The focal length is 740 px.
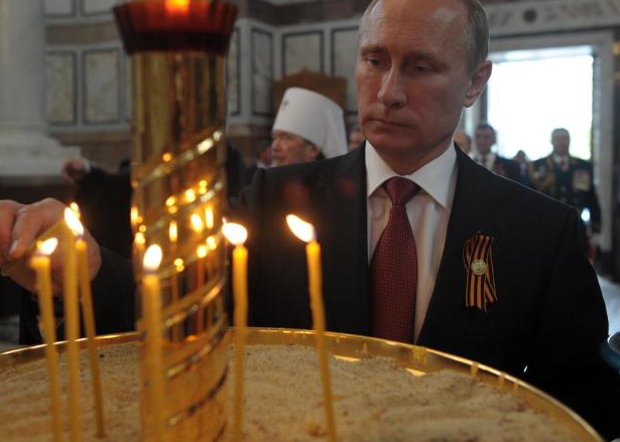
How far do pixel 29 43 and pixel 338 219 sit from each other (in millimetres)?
6245

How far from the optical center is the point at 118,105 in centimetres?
1342

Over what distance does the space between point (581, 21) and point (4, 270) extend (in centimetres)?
1064

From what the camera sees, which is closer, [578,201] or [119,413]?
[119,413]

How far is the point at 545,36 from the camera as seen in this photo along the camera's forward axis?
10588 millimetres

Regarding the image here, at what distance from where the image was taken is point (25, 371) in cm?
95

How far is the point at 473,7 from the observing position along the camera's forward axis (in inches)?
66.1

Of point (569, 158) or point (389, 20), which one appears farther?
point (569, 158)

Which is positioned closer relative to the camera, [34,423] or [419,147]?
[34,423]

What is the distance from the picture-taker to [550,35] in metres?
10.6

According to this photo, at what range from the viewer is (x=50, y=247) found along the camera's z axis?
90 centimetres

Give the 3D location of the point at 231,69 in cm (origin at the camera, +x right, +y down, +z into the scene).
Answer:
(-128, -245, 1183)

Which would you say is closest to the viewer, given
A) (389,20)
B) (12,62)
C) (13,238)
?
(13,238)

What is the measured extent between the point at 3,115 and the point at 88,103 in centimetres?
705

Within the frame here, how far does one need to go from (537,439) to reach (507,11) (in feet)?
35.6

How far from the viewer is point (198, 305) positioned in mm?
696

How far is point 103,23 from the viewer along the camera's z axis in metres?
13.7

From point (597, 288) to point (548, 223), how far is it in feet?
0.56

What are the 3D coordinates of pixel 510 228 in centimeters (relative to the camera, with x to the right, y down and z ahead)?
(44, 1, 164)

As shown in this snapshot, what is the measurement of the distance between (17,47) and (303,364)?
682 centimetres

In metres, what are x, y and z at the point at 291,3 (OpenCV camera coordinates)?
(-0.30, -3.57, 11.98)

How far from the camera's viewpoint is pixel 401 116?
1.61 m

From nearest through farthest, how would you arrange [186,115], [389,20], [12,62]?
[186,115] < [389,20] < [12,62]
